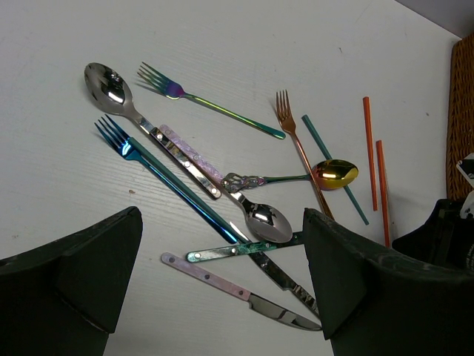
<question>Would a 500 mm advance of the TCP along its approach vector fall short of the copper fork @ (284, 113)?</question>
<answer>No.</answer>
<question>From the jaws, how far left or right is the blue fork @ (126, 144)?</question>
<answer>Left by 118 mm.</answer>
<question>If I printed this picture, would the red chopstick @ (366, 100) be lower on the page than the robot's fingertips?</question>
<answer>No.</answer>
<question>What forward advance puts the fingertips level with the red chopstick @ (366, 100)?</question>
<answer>325 mm.</answer>
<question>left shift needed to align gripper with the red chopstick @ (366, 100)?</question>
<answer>No.</answer>
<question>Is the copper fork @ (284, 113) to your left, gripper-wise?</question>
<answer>No.</answer>
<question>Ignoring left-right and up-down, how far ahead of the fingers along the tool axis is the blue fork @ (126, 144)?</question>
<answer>163 mm.</answer>
